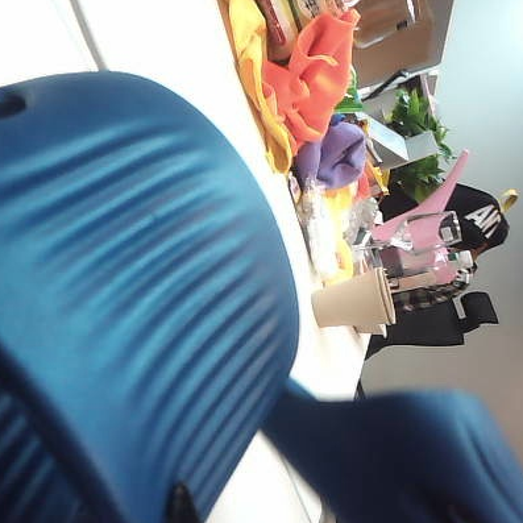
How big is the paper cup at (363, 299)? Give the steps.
Real size ≈ 10.2 cm
Edges: (315, 312), (390, 293)
Size in pixels = √((390 − 315)² + (312 − 293)²) = 77 px
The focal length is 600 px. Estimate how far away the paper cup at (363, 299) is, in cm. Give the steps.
Depth = focal length × real size / size in pixels = 600 × 10.2 / 77 = 79.5 cm
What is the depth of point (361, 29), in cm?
93.5
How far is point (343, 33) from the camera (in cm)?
78.6
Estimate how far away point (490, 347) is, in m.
3.864
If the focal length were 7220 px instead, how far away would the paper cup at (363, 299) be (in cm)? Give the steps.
Depth = focal length × real size / size in pixels = 7220 × 10.2 / 77 = 956.4 cm
